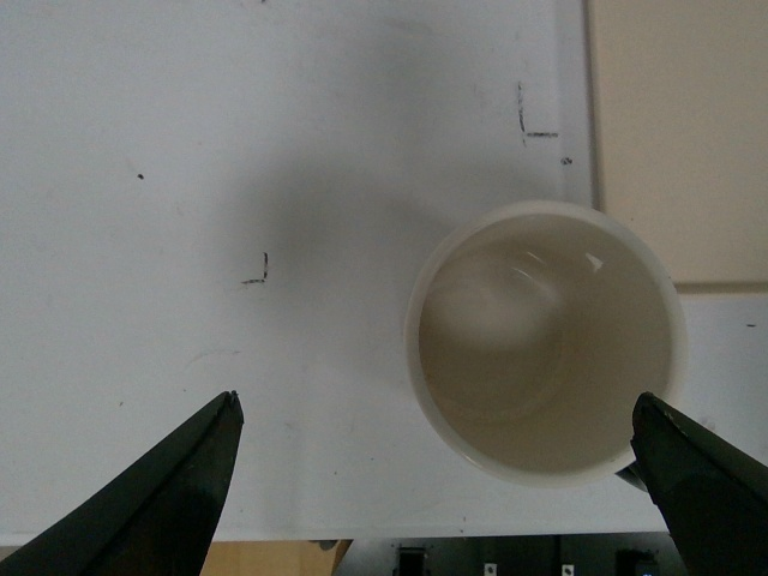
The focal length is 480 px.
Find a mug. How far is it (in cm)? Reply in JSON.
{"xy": [546, 342], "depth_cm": 23.7}
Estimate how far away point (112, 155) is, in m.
0.239
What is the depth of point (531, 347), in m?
0.237
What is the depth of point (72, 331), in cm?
22.9
